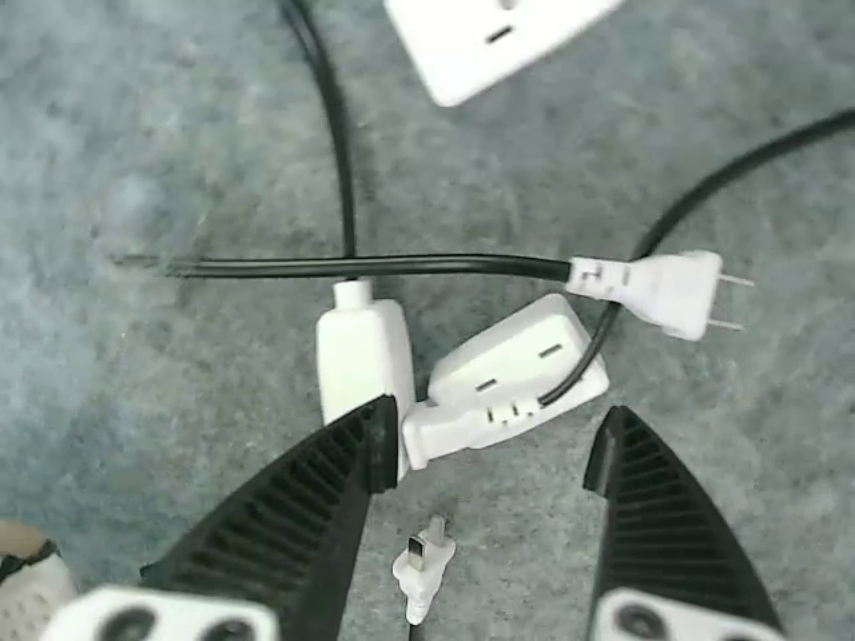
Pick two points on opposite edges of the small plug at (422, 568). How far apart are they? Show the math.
Physical size: about 1.9 cm
Opposite edges: (396, 557), (442, 578)
Apparent size = sqrt((442 - 396)^2 + (578 - 557)^2) = 51 px
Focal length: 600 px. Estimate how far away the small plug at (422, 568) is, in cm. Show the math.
Distance = focal length * physical size / apparent size = 600 * 1.9 / 51 = 22.4 cm
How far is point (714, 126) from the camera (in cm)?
16.7
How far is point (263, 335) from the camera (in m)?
0.195
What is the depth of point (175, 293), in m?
0.190
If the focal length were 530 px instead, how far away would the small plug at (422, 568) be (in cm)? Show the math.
Distance = focal length * physical size / apparent size = 530 * 1.9 / 51 = 19.7 cm
